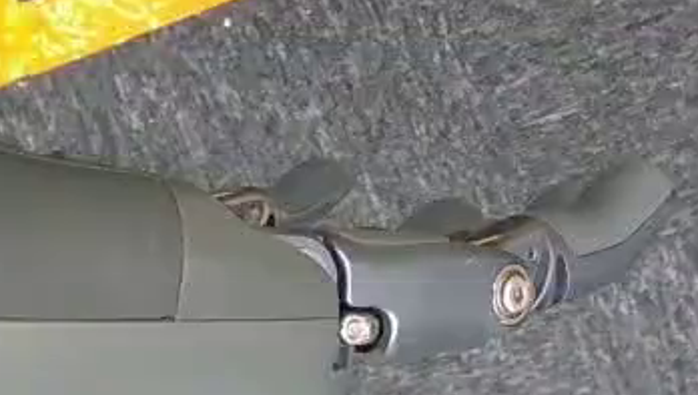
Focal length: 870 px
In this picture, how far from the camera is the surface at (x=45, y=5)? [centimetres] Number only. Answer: 64.3
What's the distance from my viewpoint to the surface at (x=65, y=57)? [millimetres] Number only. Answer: 649
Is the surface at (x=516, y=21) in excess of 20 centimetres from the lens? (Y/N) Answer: Y.
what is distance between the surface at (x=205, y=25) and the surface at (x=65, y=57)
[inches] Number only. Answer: 4.3
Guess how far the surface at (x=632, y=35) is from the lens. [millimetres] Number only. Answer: 564
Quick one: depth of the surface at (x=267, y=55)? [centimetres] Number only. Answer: 61.9
